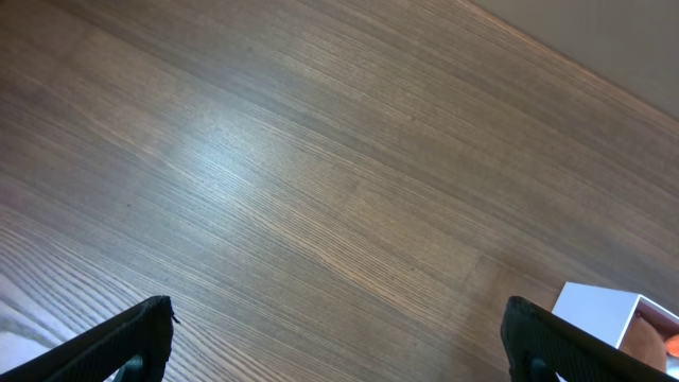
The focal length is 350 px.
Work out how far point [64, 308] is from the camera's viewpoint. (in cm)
Roughly 35.5 cm
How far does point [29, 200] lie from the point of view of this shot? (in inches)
Roughly 14.6 in
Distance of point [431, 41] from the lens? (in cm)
Roughly 43.8 cm
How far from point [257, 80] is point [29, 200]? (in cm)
Roughly 28.1 cm
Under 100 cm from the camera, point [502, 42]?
Yes
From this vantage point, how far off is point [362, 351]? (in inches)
Roughly 14.6 in
